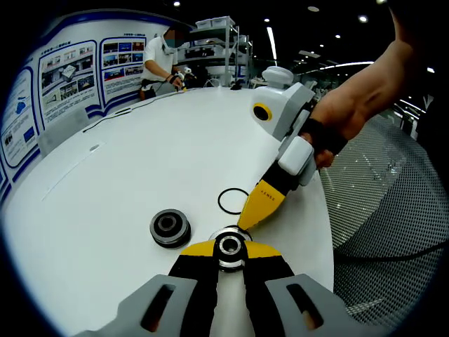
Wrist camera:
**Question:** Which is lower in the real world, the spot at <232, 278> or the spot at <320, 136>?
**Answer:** The spot at <232, 278> is lower.

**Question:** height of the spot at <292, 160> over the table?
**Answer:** It's 79 millimeters up.

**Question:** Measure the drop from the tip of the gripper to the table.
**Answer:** The drop is 25 millimeters.

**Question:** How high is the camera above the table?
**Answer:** The camera is at 142 millimeters.

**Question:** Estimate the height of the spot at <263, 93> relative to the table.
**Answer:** It's 123 millimeters up.

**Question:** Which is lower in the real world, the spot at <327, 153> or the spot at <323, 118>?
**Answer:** The spot at <327, 153> is lower.

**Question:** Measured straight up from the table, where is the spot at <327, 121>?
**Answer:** Its height is 108 millimeters.

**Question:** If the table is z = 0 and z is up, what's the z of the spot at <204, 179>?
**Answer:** Its height is 0 millimeters.

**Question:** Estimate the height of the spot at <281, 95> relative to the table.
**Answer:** It's 125 millimeters up.

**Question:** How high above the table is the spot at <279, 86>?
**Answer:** It's 133 millimeters up.

